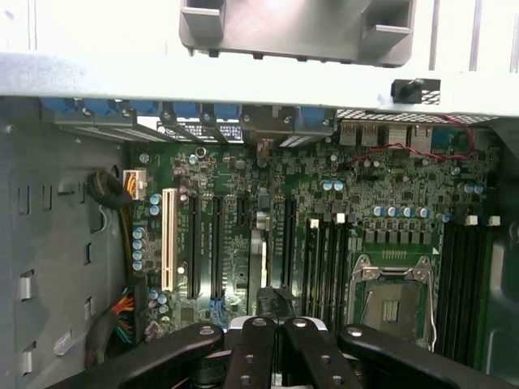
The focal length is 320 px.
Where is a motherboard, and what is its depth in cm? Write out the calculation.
Location: (336, 220)
Endpoints: (133, 227), (442, 237)
Span in the image = √((442 - 133)² + (237 - 227)²) = 309 px
Physical span ≈ 27.3 cm
Depth = focal length × physical span / span in the image = 320 × 27.3 / 309 = 28.3 cm
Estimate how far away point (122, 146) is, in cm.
26.2
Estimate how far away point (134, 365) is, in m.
0.08
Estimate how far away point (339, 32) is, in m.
0.28
